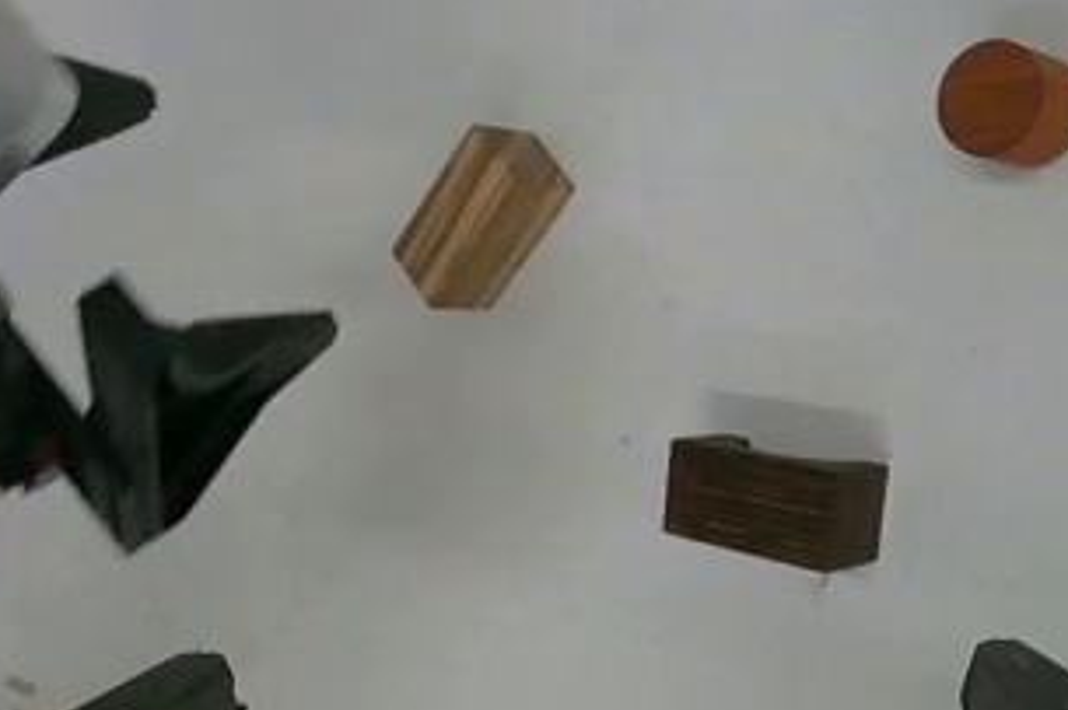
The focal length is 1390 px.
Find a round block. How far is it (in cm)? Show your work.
Location: (1010, 103)
Edge pixels: (994, 158), (1030, 52)
Size in the image = √((1030 - 994)² + (158 - 52)²) = 112 px
True size ≈ 2.6 cm
Depth = focal length × true size / size in the image = 1390 × 2.6 / 112 = 32.3 cm
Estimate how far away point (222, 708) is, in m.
0.145
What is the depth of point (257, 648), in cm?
61.0
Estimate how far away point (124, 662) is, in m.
0.684
